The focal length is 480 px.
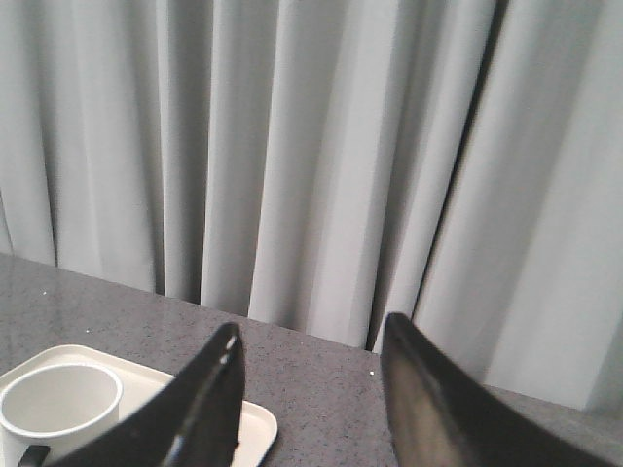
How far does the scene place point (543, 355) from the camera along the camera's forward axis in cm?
65.2

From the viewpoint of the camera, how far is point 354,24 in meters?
0.606

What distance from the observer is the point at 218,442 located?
8.4 centimetres

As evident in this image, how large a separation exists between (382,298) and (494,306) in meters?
0.152

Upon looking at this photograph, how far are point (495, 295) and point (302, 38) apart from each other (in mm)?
427

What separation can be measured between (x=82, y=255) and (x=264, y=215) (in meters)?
0.357

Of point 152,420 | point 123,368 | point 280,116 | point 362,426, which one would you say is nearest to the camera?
point 152,420

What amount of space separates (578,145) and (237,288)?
528 millimetres

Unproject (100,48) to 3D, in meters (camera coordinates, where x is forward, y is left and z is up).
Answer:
(0.680, 0.292, 0.245)

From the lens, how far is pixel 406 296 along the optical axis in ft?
2.165

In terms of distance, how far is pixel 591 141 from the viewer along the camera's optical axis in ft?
1.883

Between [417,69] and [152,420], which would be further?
[417,69]

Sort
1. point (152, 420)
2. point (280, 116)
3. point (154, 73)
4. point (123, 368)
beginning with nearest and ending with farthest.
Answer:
point (152, 420), point (123, 368), point (280, 116), point (154, 73)

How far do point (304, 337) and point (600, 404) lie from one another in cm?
40.3

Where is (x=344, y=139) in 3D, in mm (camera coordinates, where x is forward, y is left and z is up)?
(644, -48, 111)

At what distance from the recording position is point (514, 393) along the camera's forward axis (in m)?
0.642

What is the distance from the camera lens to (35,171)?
0.785m

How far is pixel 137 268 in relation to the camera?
785 millimetres

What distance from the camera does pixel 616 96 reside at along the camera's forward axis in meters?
0.549

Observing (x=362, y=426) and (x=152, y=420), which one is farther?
(x=362, y=426)

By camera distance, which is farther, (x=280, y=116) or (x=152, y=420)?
(x=280, y=116)

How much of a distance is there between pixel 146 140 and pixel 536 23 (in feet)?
1.801

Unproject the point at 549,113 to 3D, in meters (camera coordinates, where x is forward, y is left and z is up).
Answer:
(0.580, -0.289, 0.131)
